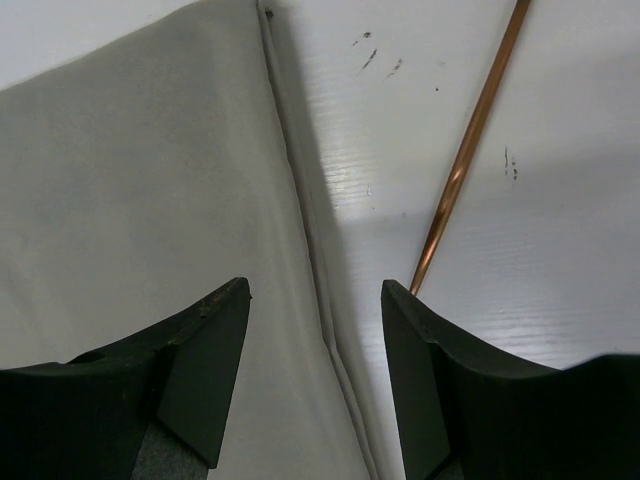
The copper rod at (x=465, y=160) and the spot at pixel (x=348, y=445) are 7.2 inches apart.
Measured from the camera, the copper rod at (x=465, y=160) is 7.6 inches away.
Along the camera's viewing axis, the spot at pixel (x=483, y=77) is 7.4 inches out.
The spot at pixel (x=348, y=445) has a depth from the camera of 9.5 inches.
